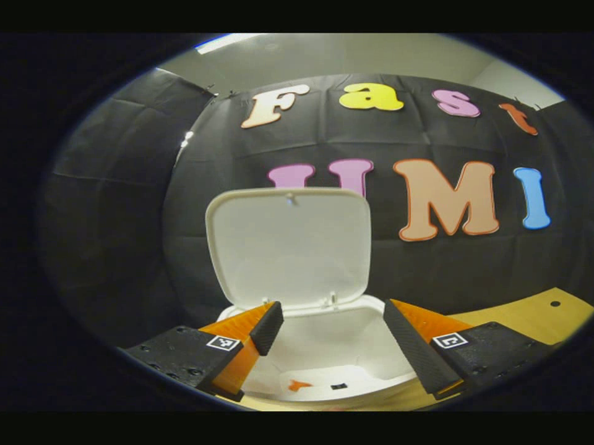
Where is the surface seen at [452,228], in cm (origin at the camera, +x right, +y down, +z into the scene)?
(42.9, 1.8, 41.5)

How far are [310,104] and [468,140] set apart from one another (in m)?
0.56

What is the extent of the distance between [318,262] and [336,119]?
541mm

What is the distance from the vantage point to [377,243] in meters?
0.51

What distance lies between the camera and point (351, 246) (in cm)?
23.2

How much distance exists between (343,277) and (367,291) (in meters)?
0.36

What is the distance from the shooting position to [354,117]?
0.52m

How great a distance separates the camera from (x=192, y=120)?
69.3 cm

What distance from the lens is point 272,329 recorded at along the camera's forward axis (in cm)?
12.2

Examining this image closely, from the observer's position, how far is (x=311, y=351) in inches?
10.20

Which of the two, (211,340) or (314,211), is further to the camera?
(314,211)

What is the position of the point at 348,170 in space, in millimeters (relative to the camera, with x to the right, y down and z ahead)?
(137, -164, 508)

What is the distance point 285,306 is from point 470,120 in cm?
81.6

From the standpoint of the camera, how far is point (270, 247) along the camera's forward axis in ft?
0.74

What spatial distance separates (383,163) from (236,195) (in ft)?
1.41

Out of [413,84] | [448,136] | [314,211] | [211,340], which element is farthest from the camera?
[413,84]

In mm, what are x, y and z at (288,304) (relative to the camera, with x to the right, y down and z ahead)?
(-16, 123, 238)

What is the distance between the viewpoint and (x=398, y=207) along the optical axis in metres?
0.47

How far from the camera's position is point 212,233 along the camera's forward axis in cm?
21.1

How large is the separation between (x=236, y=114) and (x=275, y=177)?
0.42 meters

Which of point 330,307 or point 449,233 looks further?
point 449,233

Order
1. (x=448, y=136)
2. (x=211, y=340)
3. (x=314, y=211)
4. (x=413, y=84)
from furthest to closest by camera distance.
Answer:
(x=413, y=84) > (x=448, y=136) > (x=314, y=211) > (x=211, y=340)

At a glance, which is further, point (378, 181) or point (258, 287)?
point (378, 181)
